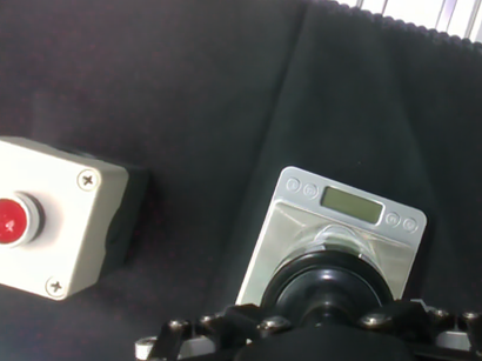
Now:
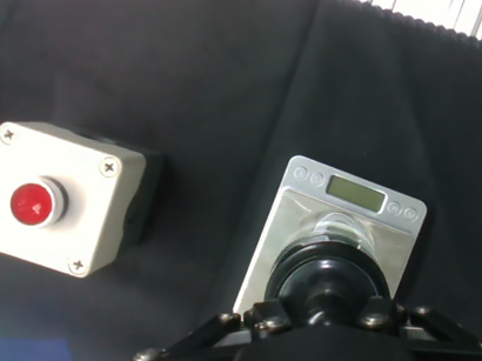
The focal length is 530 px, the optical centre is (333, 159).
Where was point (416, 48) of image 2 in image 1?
[409, 53]
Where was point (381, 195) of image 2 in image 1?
[378, 206]
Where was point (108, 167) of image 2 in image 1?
[87, 180]
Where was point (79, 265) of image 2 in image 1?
[57, 286]
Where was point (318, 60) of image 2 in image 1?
[307, 68]
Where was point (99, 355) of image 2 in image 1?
out of view
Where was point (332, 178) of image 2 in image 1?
[326, 189]
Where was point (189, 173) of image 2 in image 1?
[176, 189]
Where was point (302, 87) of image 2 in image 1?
[292, 96]
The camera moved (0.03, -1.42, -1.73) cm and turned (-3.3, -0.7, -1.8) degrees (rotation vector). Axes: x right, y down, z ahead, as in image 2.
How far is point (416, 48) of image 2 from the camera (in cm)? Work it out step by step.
Match in image 1: (409, 53)
Lens distortion: small
Without the rotation = (409, 53) rotated by (3.3, 0.7, 1.8) degrees = (421, 23)
Shift in y = 23 - 48 = -25 px
Pixels from centre = 23 - 159 = -136 px
Depth = (focal length · move down - pixels from centre · move ahead) / shift = (530 · (-1.42) - (-136) · (-1.73)) / (-25) = (-752.6 - 235.28) / (-25) = -987.88 / (-25) = 39.5 cm
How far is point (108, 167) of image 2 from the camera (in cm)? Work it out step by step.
Match in image 1: (87, 180)
Lens distortion: small
Without the rotation = (87, 180) rotated by (3.3, 0.7, 1.8) degrees = (95, 142)
Shift in y = 142 - 167 = -25 px
Pixels from centre = 142 - 159 = -17 px
Depth = (focal length · move down - pixels from centre · move ahead) / shift = (530 · (-1.42) - (-17) · (-1.73)) / (-25) = (-752.6 - 29.41) / (-25) = -782.01 / (-25) = 31.3 cm
